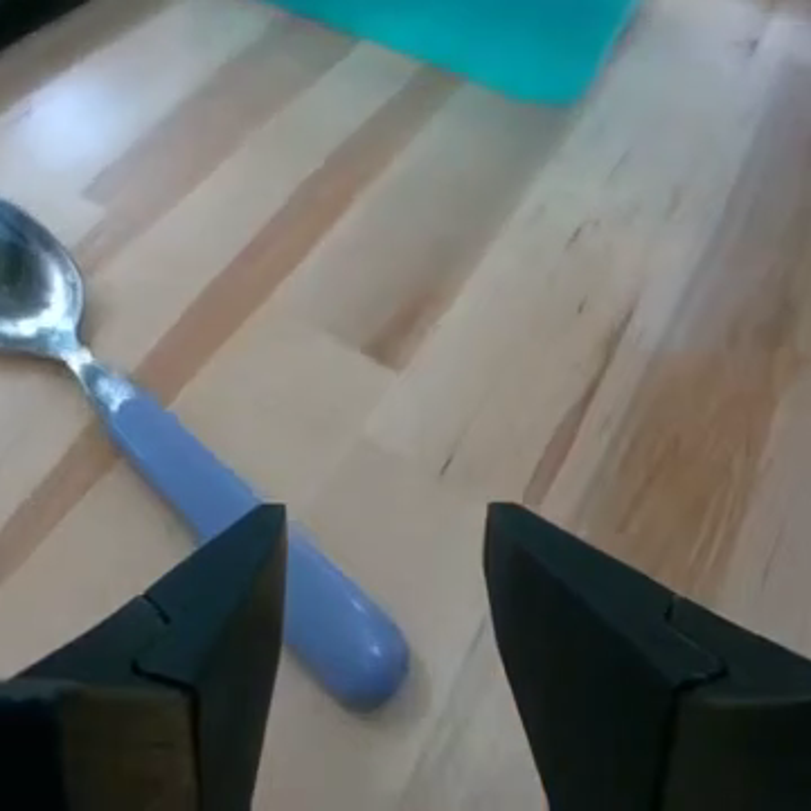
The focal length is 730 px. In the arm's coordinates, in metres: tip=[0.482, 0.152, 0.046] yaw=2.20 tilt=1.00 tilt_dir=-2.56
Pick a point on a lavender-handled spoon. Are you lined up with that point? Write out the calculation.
Lavender-handled spoon: pixel (152, 451)
Where the gripper would land, going straight down: (363, 645)
Error right in the image ≈ -0.048 m
Error up in the image ≈ 0.041 m
Image right, in the arm's axes = (cos(yaw), sin(yaw)) = (cos(2.20), sin(2.20)) = (-0.589, 0.808)
Image up, in the arm's axes = (-sin(yaw), cos(yaw)) = (-0.808, -0.589)
Move = error right × image right + error up × image up = -0.048 × (-0.589, 0.808) + 0.041 × (-0.808, -0.589) = (-0.005, -0.063) m
New position = tip + move = (0.482, 0.152) + (-0.005, -0.063) = (0.477, 0.089) m
Length of the move = √((-0.005)² + (-0.063)²) = 0.063 m
Lined up (within 0.02 m)? 0.063 ≥ 0.02, so no
